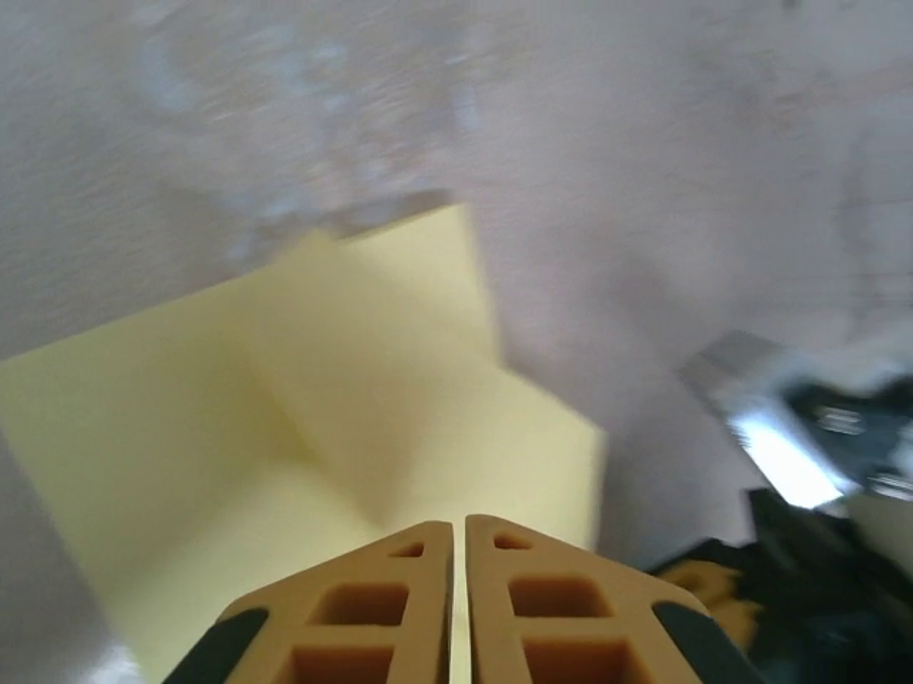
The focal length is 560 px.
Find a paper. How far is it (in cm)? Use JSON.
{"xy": [163, 455], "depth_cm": 9.5}
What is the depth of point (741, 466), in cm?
25.8
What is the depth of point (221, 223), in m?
0.10
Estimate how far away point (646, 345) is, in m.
0.20
